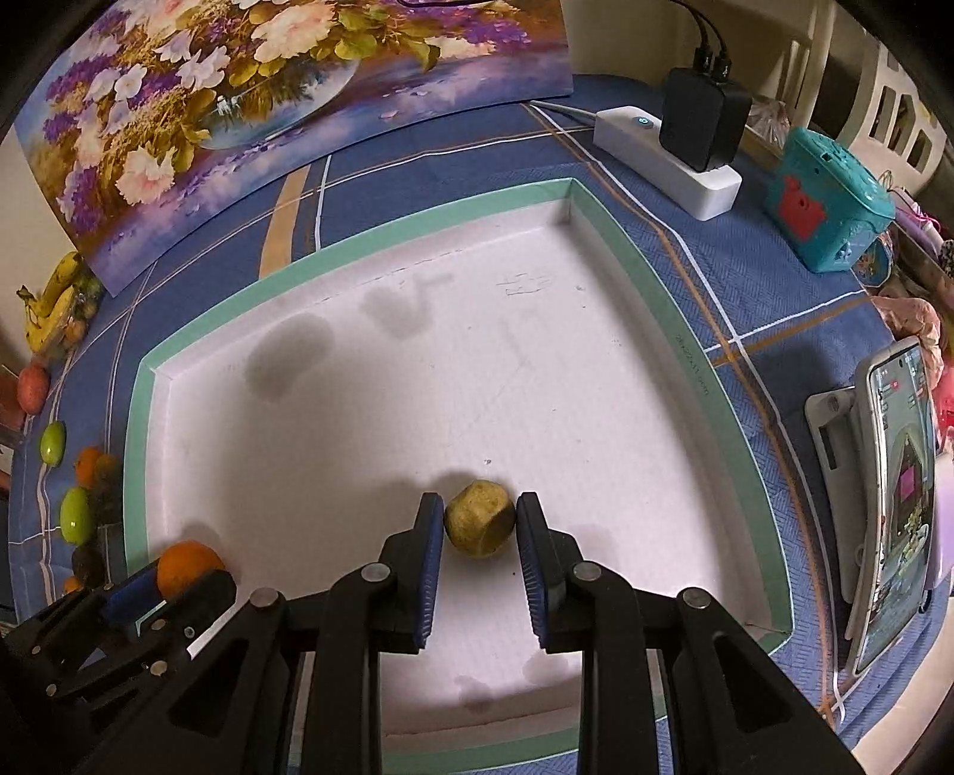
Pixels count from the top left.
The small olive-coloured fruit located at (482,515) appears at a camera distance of 11.4 centimetres.
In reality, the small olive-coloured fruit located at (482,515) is 2.5 centimetres wide.
